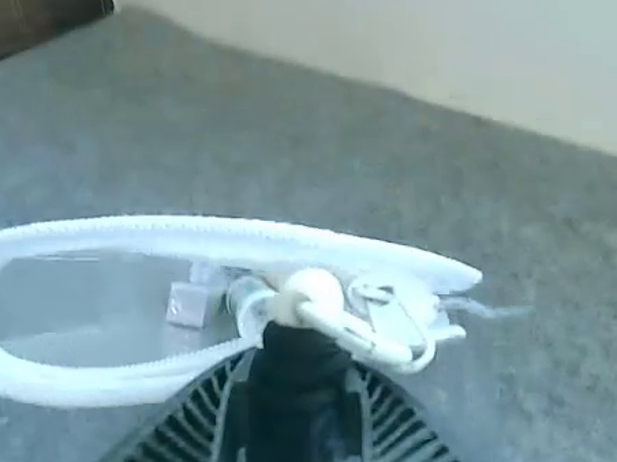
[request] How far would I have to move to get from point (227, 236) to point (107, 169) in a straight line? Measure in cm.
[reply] About 35.5 centimetres apart.
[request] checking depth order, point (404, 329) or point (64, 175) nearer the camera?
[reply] It looks like point (404, 329) is nearer.
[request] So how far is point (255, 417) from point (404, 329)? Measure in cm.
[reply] Approximately 3.2 centimetres.
